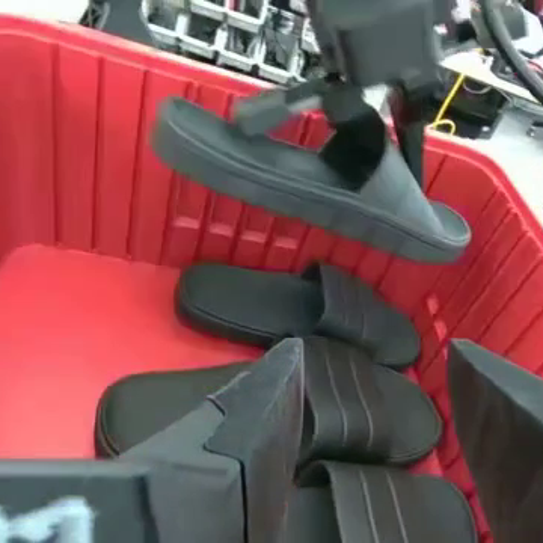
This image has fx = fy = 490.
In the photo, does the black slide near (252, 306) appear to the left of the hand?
yes
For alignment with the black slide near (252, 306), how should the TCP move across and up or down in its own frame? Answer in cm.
left by 7.8, down by 12.7
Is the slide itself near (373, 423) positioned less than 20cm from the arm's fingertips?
no
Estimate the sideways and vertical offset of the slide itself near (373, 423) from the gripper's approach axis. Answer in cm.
right by 2.4, down by 17.5
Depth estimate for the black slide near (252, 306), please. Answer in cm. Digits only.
44.2
